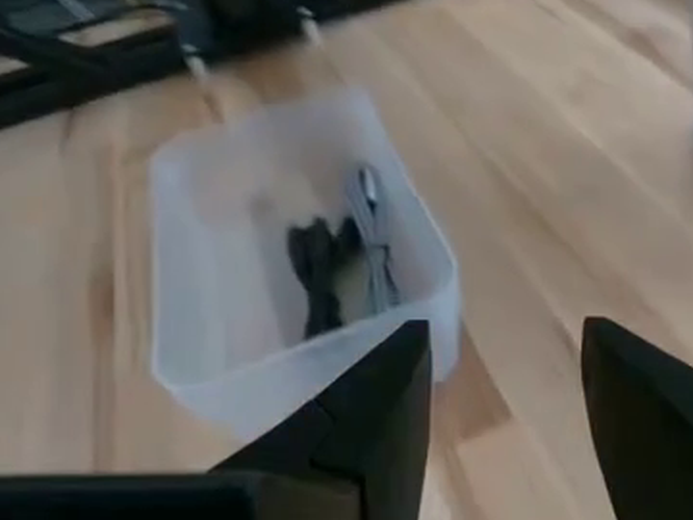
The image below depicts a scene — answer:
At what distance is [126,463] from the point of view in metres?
0.32

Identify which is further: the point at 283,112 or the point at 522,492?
the point at 283,112

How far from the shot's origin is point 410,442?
80mm

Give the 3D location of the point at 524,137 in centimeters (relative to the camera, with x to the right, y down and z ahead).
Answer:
(12.1, -8.3, 40.7)

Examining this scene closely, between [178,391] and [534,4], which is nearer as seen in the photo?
[178,391]

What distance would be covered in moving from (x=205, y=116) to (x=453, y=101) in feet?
0.68

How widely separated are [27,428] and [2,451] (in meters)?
0.01

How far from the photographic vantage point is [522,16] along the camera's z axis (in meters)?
0.53

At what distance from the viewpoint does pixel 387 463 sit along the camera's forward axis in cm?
6.7

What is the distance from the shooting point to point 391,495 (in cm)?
7.0

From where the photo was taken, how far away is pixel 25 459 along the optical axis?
1.094ft

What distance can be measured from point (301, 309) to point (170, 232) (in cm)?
8.0

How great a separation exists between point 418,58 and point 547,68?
0.366 ft

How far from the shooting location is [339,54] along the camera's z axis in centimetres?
55.1

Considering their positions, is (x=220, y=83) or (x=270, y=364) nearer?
(x=270, y=364)

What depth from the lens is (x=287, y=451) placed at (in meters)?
0.06

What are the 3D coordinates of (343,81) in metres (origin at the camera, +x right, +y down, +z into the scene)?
(-0.001, -0.147, 0.517)

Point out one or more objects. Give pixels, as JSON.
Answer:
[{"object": "black cable", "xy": [322, 270]}, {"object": "grey cable", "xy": [376, 239]}]
